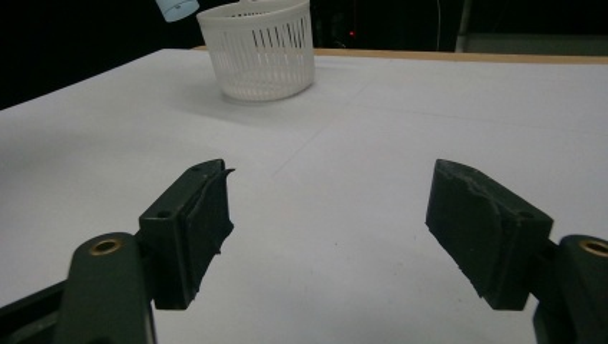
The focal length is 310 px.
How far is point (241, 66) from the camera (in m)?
0.34
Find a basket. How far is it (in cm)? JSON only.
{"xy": [260, 48], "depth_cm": 32.0}
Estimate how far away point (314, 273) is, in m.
0.17
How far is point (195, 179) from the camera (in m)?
0.08
